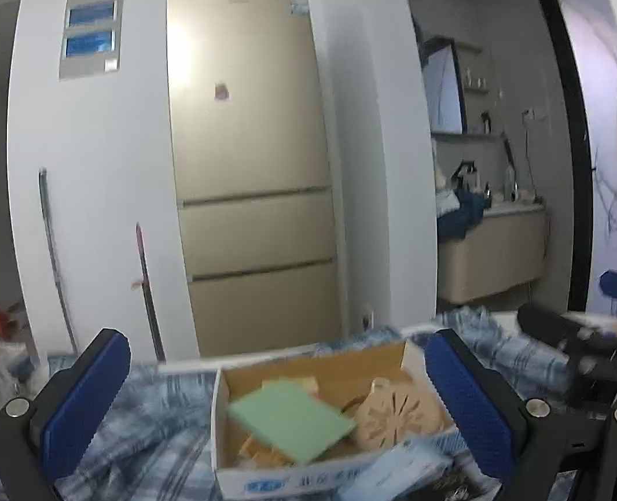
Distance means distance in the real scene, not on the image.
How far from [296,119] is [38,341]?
166.5 cm

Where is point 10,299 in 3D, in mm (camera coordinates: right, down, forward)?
(-2939, 558, 2606)

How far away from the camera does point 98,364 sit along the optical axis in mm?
82

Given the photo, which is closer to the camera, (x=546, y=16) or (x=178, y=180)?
(x=178, y=180)

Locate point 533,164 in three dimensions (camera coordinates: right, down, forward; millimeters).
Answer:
(1414, -506, 1844)

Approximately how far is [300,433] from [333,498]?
0.216 feet

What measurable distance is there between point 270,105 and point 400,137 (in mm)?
553

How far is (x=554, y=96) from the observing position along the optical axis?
5.194 ft

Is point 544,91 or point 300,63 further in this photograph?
point 544,91

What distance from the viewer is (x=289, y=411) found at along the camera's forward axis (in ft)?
0.968

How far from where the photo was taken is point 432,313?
4.982 ft

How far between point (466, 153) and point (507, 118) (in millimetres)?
456

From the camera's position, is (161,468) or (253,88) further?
(253,88)

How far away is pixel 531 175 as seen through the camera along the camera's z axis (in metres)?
1.880

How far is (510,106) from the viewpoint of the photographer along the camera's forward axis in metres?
1.916

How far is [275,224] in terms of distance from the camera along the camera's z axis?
117.5 cm

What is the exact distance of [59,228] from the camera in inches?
54.82

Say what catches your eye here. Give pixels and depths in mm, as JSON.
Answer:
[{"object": "green sponge", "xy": [291, 419], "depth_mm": 286}, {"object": "open cardboard box", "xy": [314, 474], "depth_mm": 241}]
